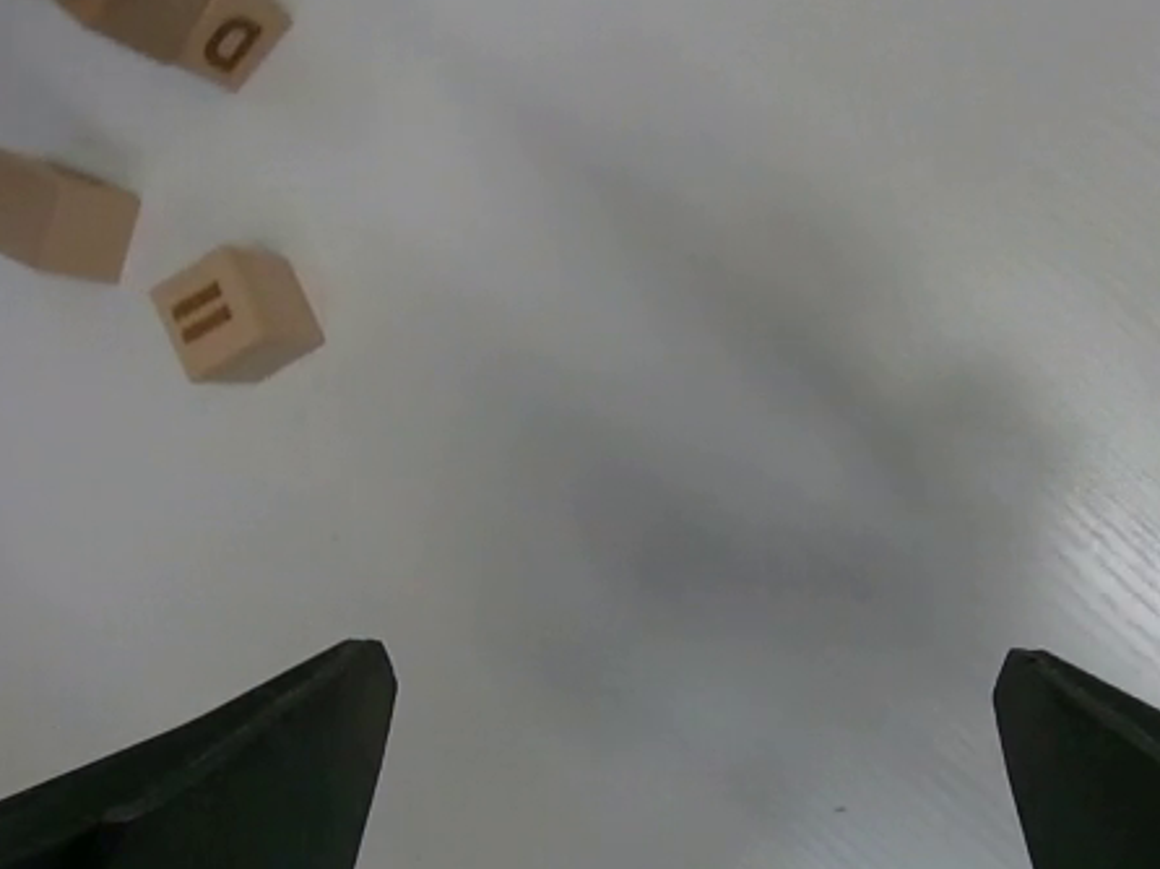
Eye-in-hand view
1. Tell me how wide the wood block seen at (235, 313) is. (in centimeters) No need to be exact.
4 cm
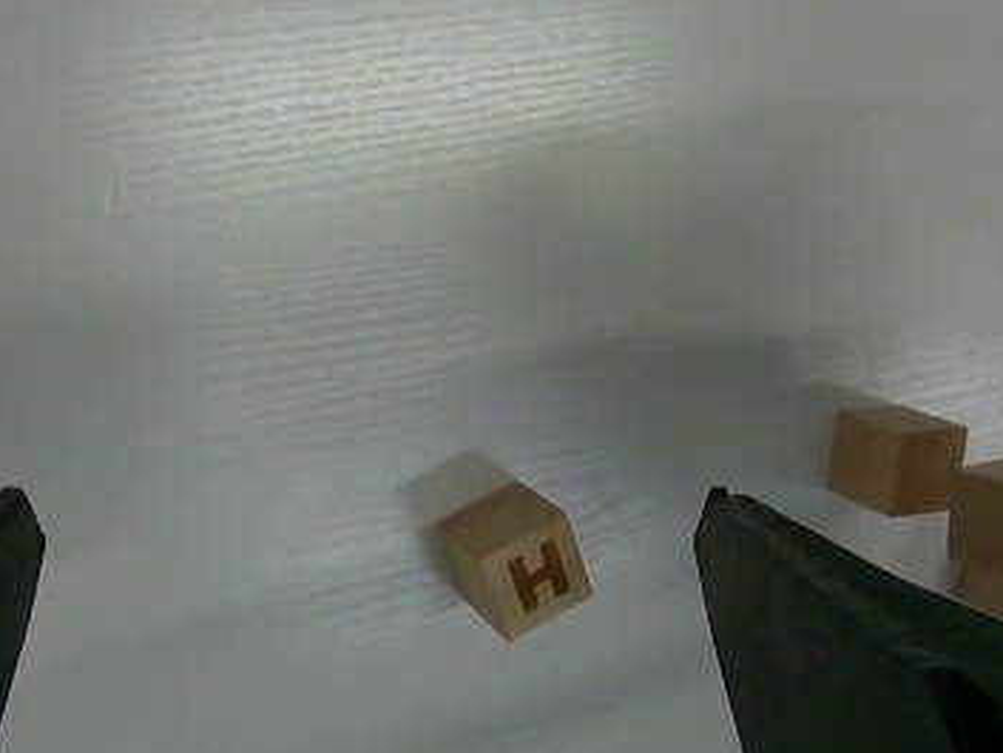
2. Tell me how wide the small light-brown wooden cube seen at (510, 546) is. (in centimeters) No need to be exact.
4 cm
